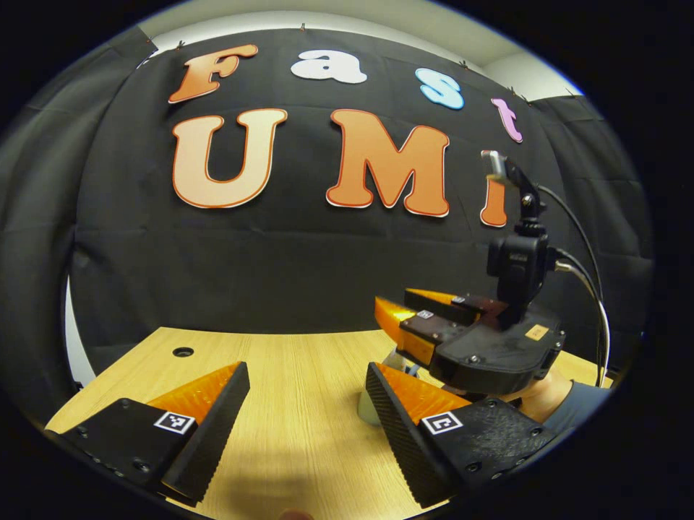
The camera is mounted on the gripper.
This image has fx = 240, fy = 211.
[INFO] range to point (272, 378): 415 mm.
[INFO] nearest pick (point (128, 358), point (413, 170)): Point (128, 358).
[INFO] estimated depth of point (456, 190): 668 mm.
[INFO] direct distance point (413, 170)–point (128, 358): 981 mm.
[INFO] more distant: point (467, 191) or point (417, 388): Point (467, 191).
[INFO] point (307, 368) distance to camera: 472 mm.
